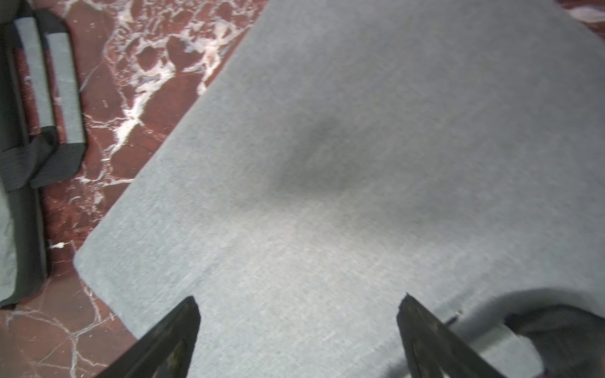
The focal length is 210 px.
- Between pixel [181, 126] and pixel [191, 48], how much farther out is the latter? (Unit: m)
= 0.029
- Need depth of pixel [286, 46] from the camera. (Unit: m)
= 0.146
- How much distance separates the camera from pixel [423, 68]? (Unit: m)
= 0.131
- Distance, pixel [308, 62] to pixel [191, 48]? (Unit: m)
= 0.127
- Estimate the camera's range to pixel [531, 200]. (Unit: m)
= 0.126
